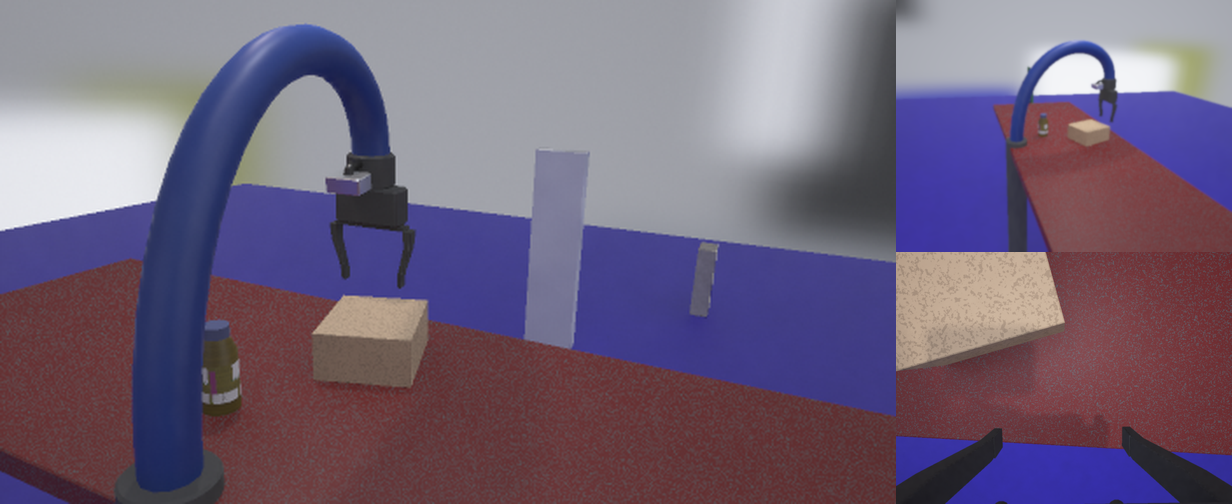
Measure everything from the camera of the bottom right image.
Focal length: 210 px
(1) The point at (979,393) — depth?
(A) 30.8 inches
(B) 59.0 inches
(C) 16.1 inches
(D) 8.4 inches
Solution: D
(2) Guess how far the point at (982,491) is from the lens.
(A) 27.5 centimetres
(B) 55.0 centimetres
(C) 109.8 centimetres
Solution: C
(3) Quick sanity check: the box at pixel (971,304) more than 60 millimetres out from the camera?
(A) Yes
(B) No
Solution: A
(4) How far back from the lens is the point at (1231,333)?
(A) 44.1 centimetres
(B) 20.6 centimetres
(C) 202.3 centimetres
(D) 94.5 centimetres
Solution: B
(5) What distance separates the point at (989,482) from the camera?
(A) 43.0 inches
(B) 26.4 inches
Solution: A
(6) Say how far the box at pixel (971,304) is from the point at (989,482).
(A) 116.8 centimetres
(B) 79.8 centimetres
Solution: A
